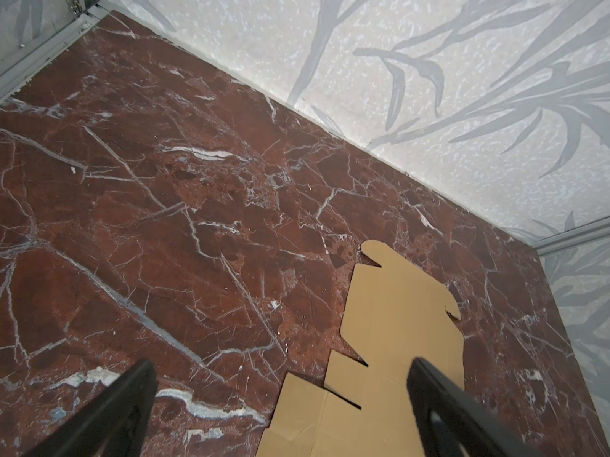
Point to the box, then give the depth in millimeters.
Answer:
[400, 328], 415 millimeters

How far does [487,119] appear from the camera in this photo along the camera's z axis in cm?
53.8

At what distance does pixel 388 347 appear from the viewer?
0.39m

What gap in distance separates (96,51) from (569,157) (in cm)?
89.3

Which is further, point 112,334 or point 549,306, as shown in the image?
point 549,306

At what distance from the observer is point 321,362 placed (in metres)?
0.33

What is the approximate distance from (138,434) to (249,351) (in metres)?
0.22

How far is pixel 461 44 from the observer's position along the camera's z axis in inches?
17.37

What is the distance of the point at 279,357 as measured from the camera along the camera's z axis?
1.005 ft

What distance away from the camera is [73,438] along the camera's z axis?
5.7cm

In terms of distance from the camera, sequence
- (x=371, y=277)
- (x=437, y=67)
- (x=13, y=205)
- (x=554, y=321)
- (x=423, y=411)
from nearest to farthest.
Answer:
(x=423, y=411), (x=13, y=205), (x=371, y=277), (x=437, y=67), (x=554, y=321)

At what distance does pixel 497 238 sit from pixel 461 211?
0.13m

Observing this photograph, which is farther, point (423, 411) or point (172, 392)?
point (172, 392)

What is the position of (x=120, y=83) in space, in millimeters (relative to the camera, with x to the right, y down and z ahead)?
(-267, -196, 345)

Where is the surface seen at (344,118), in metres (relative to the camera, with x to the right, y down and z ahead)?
(0.081, -0.221, 0.559)

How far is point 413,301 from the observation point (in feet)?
1.49

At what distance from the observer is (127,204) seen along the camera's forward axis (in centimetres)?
28.5

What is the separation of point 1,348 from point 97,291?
0.244 ft
